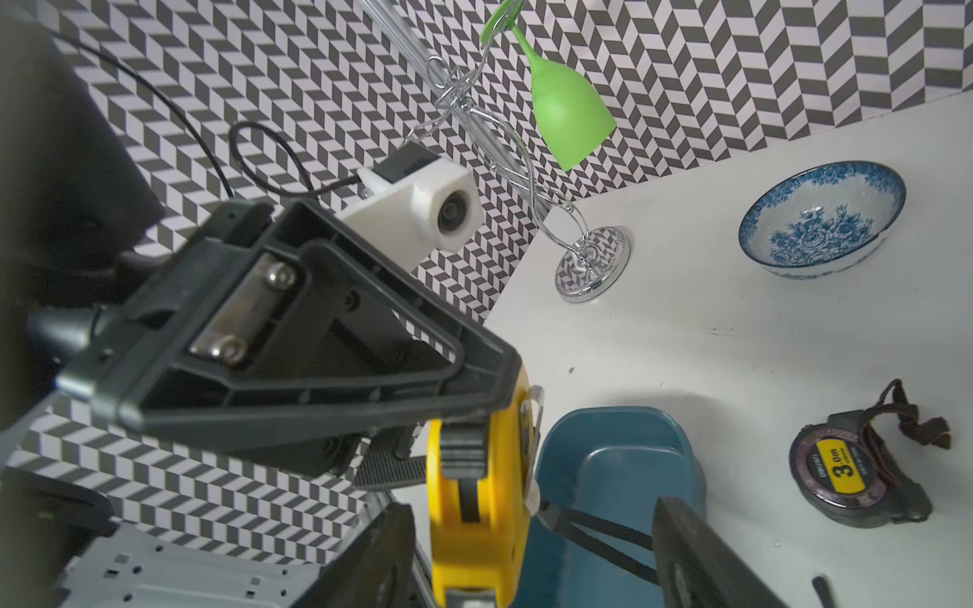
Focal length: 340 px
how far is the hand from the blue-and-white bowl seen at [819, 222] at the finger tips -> Looks like 42.4 centimeters.
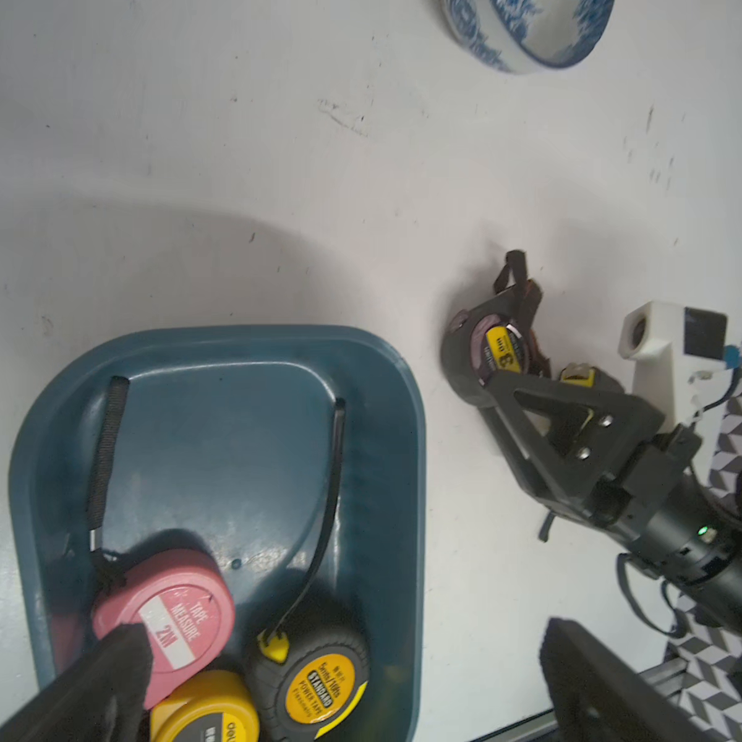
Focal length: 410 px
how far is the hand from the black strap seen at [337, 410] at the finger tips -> Looks like 15.3 centimeters.
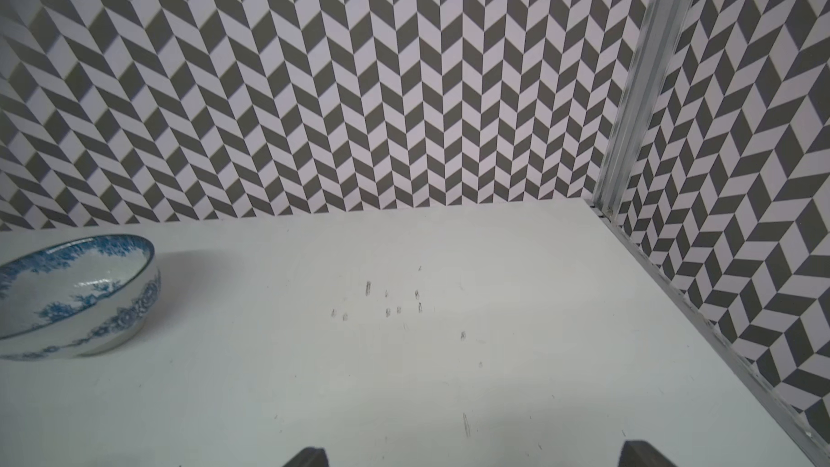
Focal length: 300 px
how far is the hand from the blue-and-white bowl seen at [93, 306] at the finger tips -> Looks like 29.4 centimeters.
